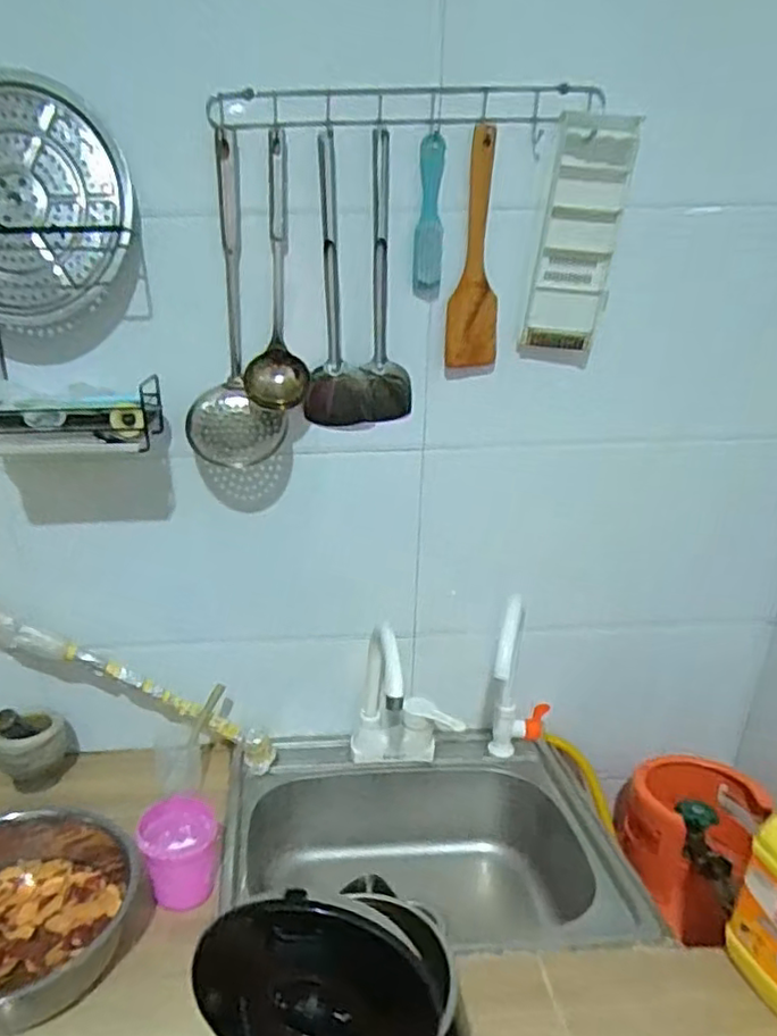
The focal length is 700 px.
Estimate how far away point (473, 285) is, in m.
0.873
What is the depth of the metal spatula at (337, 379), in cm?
88.5
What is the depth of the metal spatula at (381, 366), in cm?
88.7
